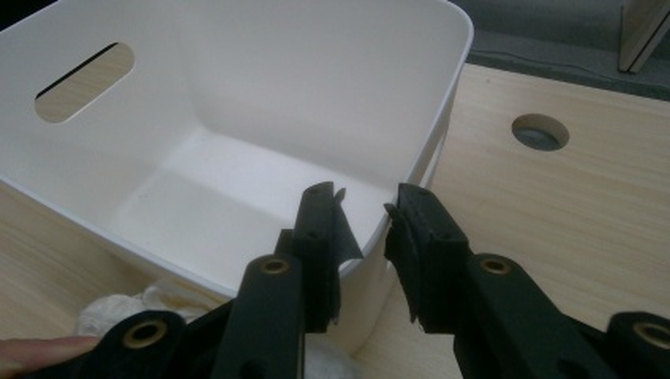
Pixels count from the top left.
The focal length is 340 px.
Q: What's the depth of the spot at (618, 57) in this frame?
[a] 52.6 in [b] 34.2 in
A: a
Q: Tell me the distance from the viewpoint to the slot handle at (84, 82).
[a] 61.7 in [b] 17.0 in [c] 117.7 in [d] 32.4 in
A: b
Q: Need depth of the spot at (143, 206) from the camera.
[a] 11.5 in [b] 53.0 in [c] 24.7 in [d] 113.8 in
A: a
